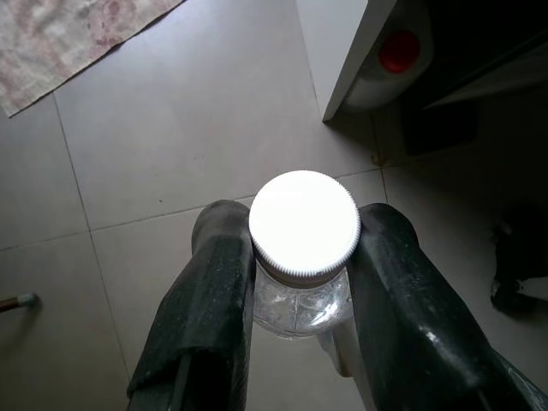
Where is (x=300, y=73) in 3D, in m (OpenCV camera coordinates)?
(0.044, -0.235, 0.611)

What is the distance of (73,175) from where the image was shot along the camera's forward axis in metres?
0.692

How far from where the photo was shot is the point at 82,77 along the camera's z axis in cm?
66.1

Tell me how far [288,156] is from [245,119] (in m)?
0.105

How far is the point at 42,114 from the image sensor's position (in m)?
0.680

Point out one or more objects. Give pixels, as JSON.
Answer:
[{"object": "clear bottle", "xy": [301, 295]}]

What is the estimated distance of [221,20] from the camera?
0.619 m

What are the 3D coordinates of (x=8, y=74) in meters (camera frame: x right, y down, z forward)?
(-0.521, -0.258, 0.674)

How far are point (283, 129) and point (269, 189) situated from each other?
1.805ft

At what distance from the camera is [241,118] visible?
0.633m

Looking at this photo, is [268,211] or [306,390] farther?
[306,390]

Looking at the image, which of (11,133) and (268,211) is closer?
(268,211)

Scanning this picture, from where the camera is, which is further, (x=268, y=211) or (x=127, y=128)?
(x=127, y=128)

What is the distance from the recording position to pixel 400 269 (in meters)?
0.066

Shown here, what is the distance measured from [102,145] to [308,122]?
0.404 m

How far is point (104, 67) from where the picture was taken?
65.3 centimetres

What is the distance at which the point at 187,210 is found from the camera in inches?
26.34

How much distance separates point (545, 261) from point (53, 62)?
3.229ft
